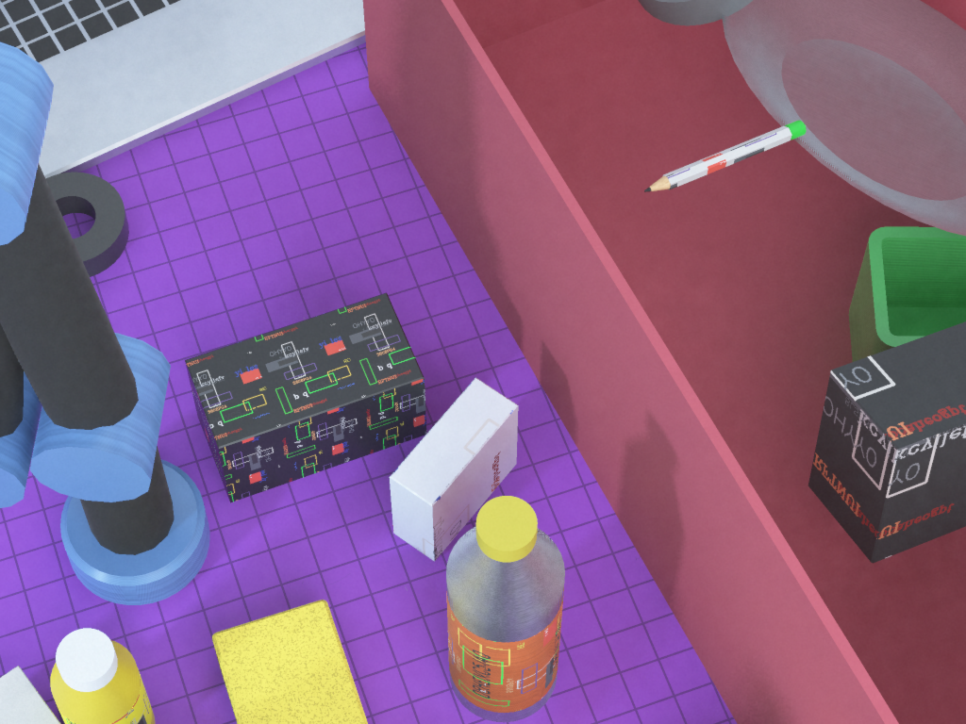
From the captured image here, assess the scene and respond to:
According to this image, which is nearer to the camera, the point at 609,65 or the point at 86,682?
the point at 86,682

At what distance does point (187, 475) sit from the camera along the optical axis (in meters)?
1.30

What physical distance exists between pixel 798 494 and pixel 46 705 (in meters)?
0.45

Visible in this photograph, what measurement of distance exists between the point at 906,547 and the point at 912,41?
0.37m

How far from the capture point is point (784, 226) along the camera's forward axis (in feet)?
4.64

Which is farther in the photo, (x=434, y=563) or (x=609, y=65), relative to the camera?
(x=609, y=65)

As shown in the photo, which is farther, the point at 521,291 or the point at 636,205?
the point at 636,205

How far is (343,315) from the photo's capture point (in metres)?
1.30

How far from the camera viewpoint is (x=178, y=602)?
1.29 meters

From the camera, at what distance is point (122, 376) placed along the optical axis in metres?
1.13

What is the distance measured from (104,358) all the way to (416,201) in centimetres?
37.0

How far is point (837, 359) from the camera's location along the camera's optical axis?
1.37 m

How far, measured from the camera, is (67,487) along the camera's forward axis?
117.6cm

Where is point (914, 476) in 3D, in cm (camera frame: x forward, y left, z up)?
(117.4, -22.4, -5.9)

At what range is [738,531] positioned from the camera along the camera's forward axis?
3.655 ft

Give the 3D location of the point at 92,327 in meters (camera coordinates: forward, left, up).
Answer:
(1.080, 0.186, 0.016)

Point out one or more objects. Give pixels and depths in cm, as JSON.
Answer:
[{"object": "box", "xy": [454, 468], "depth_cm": 125.2}]

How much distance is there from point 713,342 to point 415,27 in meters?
0.26
